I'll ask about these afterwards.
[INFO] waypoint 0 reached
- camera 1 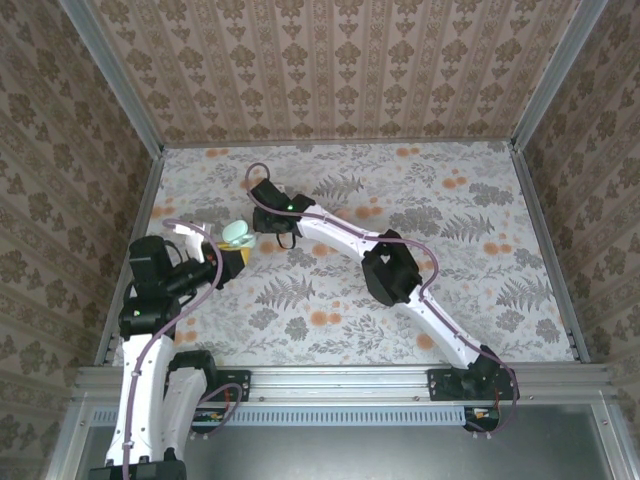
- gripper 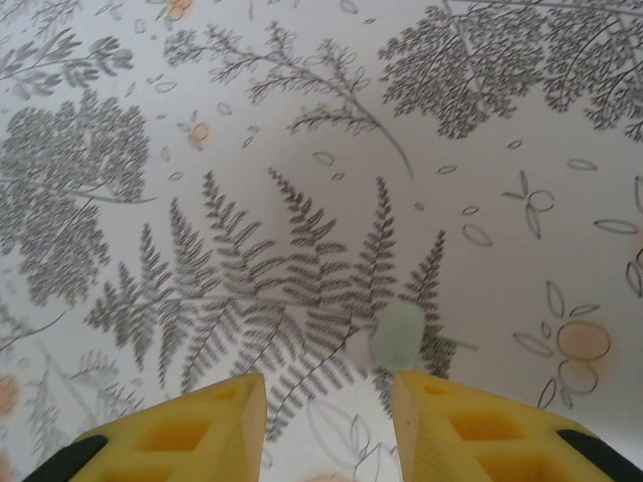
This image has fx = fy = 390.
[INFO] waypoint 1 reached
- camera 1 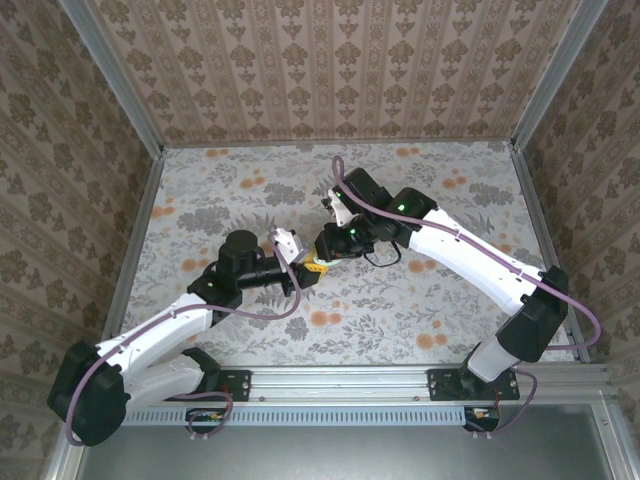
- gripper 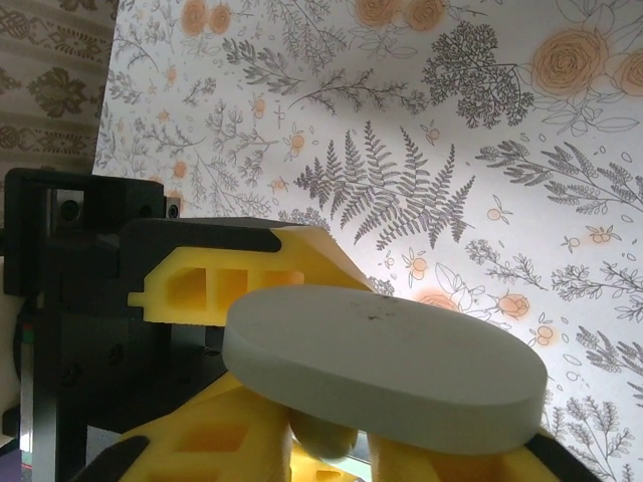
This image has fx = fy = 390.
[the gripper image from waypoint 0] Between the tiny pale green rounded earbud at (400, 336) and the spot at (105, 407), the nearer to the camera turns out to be the tiny pale green rounded earbud at (400, 336).
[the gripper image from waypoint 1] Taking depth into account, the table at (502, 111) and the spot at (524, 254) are 10.0 cm apart.
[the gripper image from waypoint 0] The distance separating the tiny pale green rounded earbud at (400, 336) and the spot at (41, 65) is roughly 23.5 cm.
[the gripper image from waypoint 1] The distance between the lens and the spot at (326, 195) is 34.9 cm.
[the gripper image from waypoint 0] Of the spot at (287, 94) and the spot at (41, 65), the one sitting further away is the spot at (41, 65).
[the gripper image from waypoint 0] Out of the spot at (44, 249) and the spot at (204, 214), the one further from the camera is the spot at (44, 249).
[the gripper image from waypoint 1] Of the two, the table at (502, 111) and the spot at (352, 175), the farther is the spot at (352, 175).
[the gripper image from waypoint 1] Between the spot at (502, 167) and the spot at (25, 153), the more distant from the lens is the spot at (25, 153).
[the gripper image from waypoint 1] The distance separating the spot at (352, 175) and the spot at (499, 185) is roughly 11.7 cm.
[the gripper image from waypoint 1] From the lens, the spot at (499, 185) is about 27.3 cm away.
